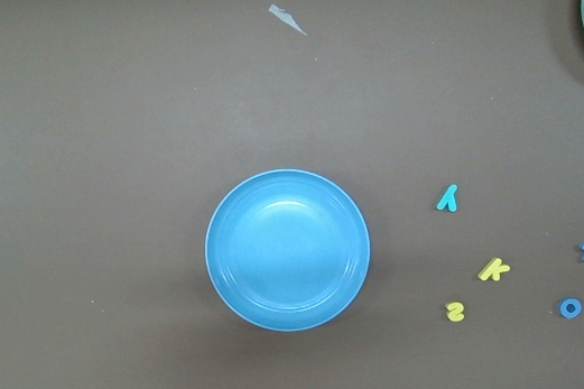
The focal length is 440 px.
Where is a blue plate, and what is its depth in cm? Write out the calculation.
Pixel: (287, 235)
Endpoints: (214, 213), (360, 286)
Size in the image = √((360 − 214)² + (286 − 213)²) = 163 px
Real size ≈ 19.7 cm
Depth = focal length × real size / size in the image = 440 × 19.7 / 163 = 53.2 cm
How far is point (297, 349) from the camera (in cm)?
56.4
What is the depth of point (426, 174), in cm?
52.7
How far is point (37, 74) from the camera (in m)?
0.534
